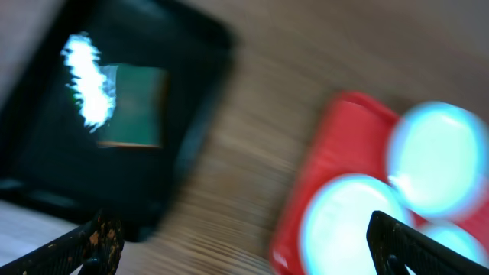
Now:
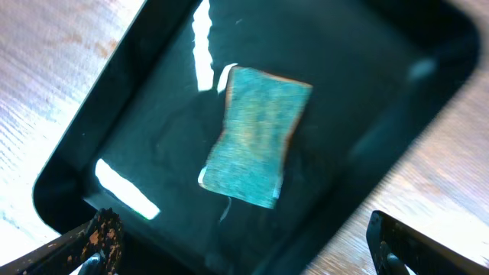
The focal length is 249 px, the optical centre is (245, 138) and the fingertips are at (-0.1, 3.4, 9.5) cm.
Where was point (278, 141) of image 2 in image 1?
[155, 104]
